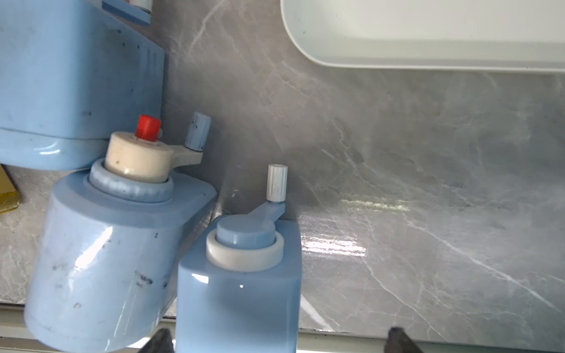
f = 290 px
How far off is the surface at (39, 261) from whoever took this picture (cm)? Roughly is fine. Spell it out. Eleven centimetres.
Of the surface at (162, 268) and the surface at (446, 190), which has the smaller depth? The surface at (162, 268).
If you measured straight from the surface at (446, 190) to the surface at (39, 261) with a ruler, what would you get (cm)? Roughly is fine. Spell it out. Twenty-one centimetres.
